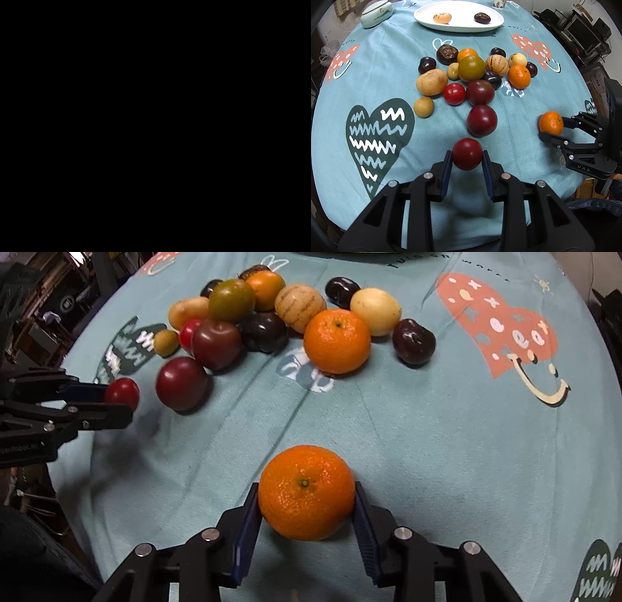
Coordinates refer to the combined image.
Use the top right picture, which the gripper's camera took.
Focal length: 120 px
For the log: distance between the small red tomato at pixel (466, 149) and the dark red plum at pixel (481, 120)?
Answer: 0.042 m
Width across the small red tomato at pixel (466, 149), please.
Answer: 0.029 m
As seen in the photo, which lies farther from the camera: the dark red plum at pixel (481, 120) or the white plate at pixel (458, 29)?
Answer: the white plate
